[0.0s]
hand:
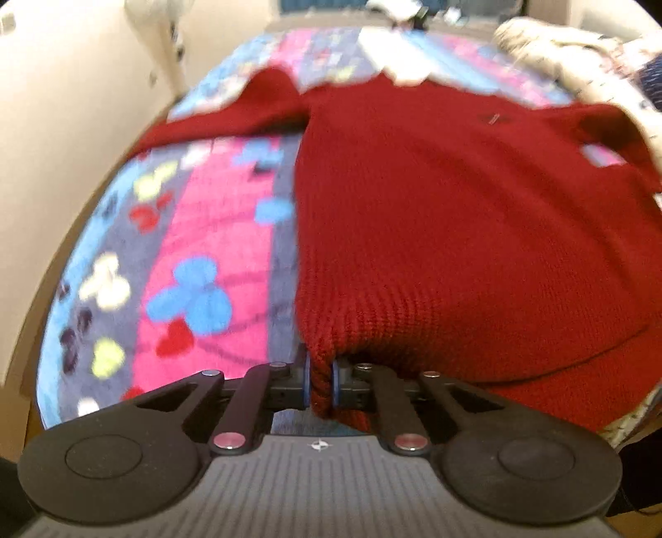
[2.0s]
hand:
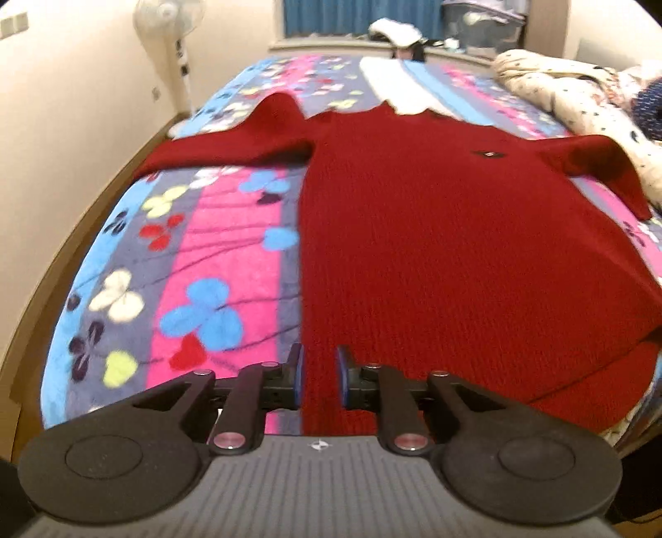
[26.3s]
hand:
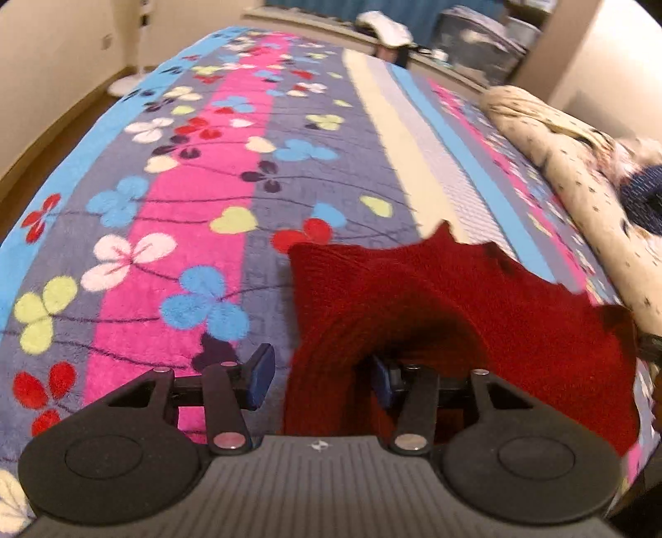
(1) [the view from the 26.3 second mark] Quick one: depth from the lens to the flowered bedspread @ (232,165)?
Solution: ~33.9 centimeters.
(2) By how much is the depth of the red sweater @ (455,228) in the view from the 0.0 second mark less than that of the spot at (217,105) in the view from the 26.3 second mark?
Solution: 18.6 centimeters.
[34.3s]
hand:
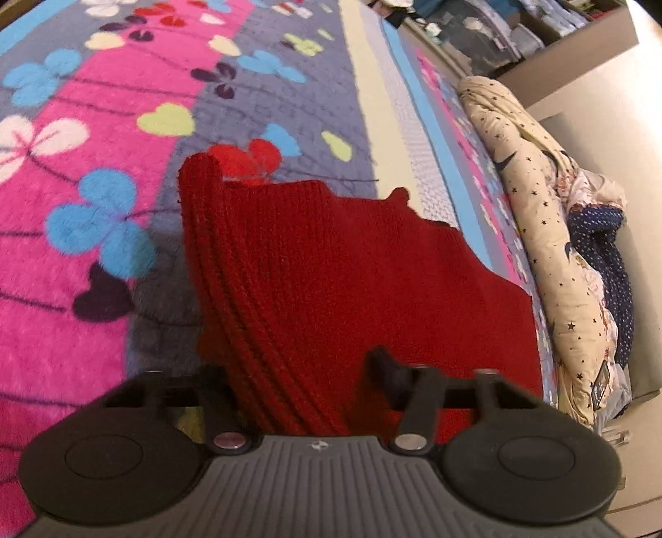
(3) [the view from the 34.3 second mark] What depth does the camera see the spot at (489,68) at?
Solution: ~163.2 centimeters.
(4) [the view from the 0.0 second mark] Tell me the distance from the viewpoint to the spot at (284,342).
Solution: ~20.4 centimeters.
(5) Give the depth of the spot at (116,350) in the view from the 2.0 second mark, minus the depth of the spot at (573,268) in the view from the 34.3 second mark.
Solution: -49.9 centimeters.
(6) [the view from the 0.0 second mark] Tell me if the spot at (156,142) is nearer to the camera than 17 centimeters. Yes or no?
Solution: No.
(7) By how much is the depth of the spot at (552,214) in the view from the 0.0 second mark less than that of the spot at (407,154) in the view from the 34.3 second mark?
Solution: 16.6 centimeters.
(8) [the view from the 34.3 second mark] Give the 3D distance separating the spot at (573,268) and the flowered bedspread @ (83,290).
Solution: ~107.6 centimeters.
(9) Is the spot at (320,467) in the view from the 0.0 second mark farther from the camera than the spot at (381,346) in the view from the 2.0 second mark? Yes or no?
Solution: No.
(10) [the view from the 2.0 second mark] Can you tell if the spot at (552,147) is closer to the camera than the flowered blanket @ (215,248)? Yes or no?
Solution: No.
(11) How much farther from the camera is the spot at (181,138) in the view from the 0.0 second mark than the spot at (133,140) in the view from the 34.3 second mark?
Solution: 24.4 centimeters.
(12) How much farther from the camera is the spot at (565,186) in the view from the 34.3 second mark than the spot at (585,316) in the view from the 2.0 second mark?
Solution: 82.5 centimeters.
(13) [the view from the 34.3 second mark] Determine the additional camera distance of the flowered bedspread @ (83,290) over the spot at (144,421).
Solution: ~5.8 centimeters.
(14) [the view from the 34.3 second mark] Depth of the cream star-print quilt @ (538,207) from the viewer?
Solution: ~81.1 centimeters.
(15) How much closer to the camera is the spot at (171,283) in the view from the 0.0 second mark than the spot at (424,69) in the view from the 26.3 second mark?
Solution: 138.5 centimeters.
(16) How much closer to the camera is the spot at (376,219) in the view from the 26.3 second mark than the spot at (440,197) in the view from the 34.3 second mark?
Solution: 8.4 centimeters.
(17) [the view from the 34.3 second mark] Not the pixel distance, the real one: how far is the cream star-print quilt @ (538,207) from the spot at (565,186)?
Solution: ~51.3 centimeters.
